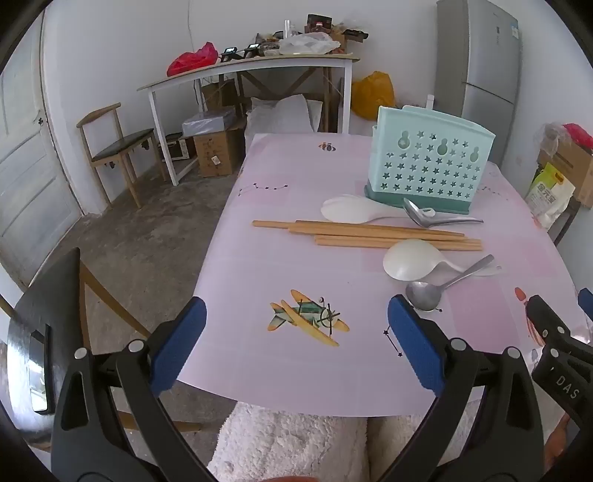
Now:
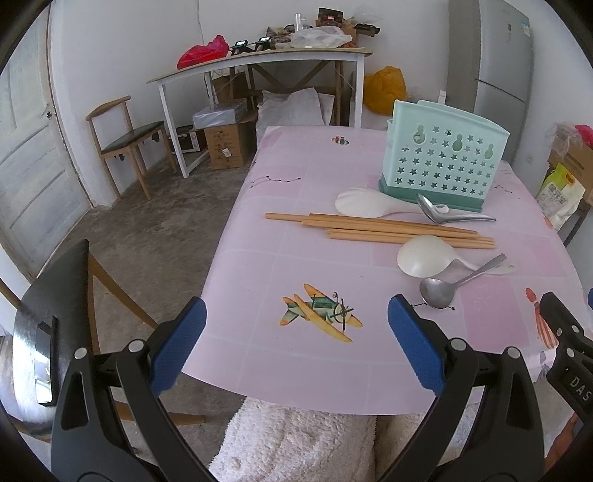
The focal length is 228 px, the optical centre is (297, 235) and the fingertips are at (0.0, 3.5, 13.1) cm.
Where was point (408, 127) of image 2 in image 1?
[393, 132]
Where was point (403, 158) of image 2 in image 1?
[389, 163]
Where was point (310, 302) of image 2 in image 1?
[297, 307]
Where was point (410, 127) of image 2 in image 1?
[395, 132]
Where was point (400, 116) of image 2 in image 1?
[385, 122]
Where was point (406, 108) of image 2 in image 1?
[390, 113]
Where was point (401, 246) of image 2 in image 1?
[386, 251]
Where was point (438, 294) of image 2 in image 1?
[425, 296]
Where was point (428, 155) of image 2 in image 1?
[414, 160]
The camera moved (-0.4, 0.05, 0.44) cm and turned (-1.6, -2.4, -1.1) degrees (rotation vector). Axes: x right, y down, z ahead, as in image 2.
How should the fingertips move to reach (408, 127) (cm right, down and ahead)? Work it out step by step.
Match in image 1: (393, 132)
Lens distortion: too large to triangulate
Depth by eye ≈ 23.3 cm
Right of the camera ≈ 13.6 cm
Down from the camera ≈ -13.3 cm
From the fingertips = (right, down, depth) - fingertips = (13.6, -13.3, 23.3) - (0.0, 3.5, 13.1) = (13.6, -16.8, 10.2) cm
Would the fingertips close on that exact spot? no
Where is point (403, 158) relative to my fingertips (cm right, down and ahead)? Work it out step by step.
Match in image 1: (389, 163)
Lens distortion: too large to triangulate
Depth by eye ≈ 26.3 cm
Right of the camera ≈ 13.9 cm
Down from the camera ≈ -10.2 cm
From the fingertips = (right, down, depth) - fingertips = (13.9, -10.2, 26.3) - (0.0, 3.5, 13.1) = (13.9, -13.7, 13.2) cm
Would the fingertips close on that exact spot? no
